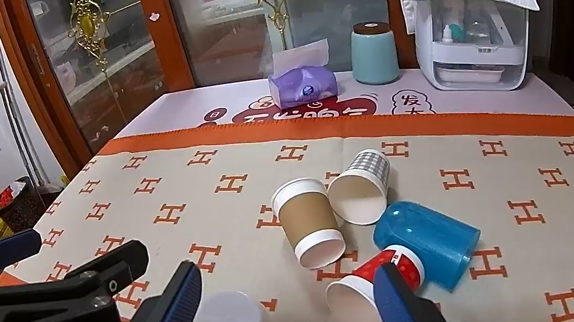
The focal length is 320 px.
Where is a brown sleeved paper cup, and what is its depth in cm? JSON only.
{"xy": [304, 213], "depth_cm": 34.4}
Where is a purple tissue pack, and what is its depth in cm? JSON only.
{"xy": [310, 83], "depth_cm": 66.9}
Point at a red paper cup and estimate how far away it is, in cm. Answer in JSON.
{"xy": [406, 260], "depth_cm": 27.6}
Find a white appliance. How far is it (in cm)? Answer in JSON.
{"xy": [464, 7], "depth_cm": 52.3}
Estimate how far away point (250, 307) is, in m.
0.229
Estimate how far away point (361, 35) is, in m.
0.652
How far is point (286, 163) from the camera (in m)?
0.525
